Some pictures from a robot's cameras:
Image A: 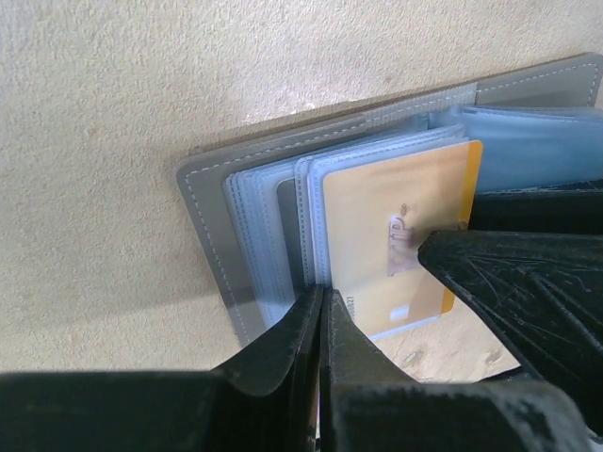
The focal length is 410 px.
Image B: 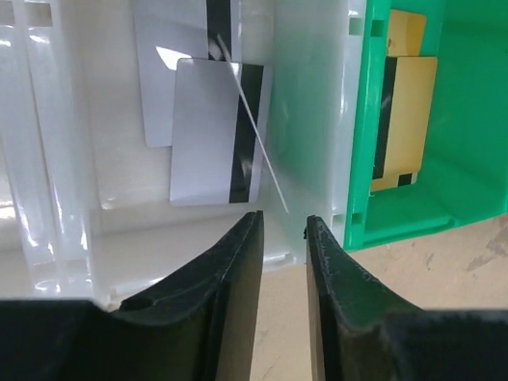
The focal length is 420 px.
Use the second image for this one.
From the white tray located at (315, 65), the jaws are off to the left as seen in the photo.
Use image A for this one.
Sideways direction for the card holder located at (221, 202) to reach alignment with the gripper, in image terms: right.
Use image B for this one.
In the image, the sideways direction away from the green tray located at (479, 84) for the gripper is left.
